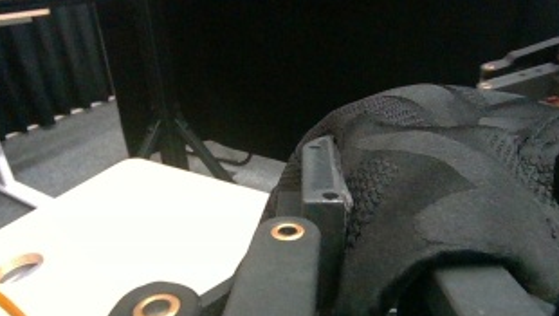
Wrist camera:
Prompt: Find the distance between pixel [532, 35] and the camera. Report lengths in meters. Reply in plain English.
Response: About 0.859 m from the camera.

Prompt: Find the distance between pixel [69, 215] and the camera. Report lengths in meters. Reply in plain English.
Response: About 0.529 m from the camera.

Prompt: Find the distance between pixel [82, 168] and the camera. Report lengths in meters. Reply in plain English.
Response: About 1.833 m from the camera.

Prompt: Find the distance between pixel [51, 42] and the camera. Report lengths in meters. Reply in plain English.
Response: About 2.089 m from the camera.

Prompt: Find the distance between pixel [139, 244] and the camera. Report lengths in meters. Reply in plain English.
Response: About 0.475 m from the camera.

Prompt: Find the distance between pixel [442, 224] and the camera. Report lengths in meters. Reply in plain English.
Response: About 0.069 m from the camera.

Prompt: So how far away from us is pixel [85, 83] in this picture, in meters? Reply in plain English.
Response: I'd estimate 2.319 m.

